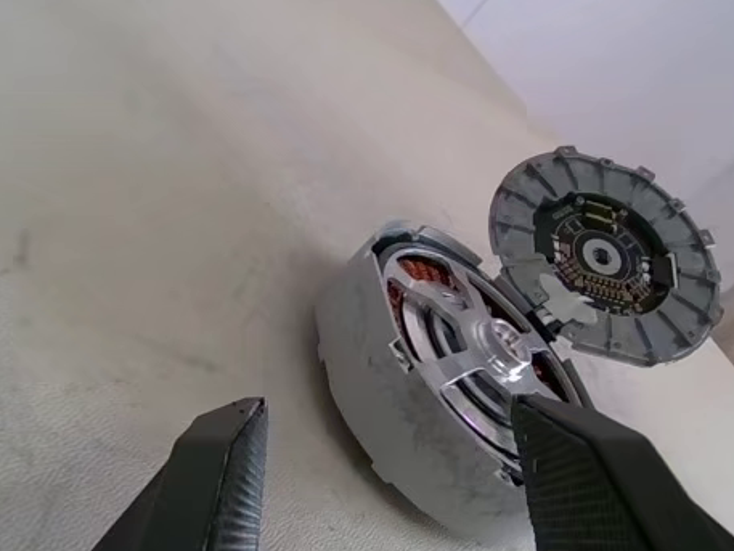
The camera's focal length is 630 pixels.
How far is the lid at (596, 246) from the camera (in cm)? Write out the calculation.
Actual span ≈ 8.2 cm
Endpoints: (517, 167), (696, 346)
Apparent span = sqrt((696 - 517)^2 + (346 - 167)^2) = 253 px
Depth = focal length * actual span / apparent span = 630 * 8.2 / 253 = 20.4 cm
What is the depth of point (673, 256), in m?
0.20
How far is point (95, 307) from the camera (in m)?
0.13
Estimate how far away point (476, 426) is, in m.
0.14
